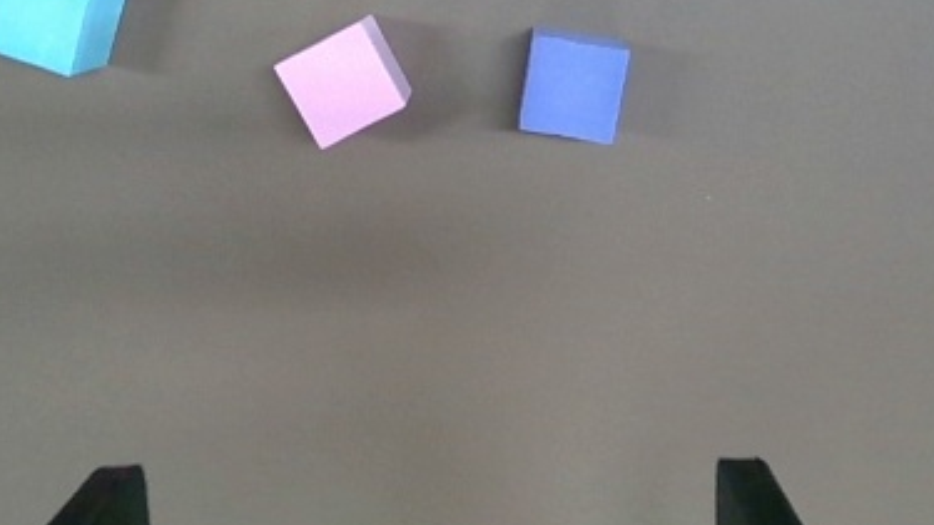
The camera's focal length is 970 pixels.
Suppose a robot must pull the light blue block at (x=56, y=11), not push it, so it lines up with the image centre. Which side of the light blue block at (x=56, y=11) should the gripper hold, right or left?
right
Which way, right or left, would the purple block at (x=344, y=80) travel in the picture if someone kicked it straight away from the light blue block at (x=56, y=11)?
right
